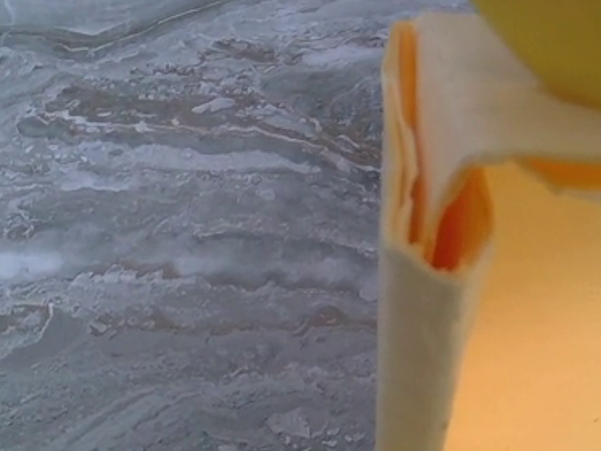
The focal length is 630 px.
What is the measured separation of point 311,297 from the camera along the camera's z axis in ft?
0.603

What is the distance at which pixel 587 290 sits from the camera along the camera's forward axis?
8.8 cm

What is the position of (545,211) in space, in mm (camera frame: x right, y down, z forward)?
(32, -2, 80)

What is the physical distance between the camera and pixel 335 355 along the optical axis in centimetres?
16.9

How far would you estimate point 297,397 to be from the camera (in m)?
0.160

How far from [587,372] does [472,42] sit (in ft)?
0.207

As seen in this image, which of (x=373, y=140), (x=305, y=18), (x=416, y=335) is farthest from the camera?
(x=305, y=18)

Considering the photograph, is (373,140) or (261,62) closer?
(373,140)

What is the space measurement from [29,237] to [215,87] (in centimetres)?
9.6

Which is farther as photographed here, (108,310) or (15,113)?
(15,113)

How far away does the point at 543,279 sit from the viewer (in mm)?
87

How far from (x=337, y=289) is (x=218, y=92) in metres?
0.115

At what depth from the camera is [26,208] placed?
220mm

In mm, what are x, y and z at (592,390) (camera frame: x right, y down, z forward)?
(49, 28, 100)

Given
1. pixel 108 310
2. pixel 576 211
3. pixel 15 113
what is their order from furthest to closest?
1. pixel 15 113
2. pixel 108 310
3. pixel 576 211

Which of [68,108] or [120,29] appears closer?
[68,108]

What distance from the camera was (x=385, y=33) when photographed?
11.53 inches

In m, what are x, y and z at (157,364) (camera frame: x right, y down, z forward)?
(-0.037, 0.037, 0.171)

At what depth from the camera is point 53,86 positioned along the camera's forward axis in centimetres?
27.4

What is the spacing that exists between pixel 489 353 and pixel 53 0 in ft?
1.004

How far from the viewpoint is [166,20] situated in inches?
12.26

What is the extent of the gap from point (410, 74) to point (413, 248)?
2.5cm

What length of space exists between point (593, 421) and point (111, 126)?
20.4 cm
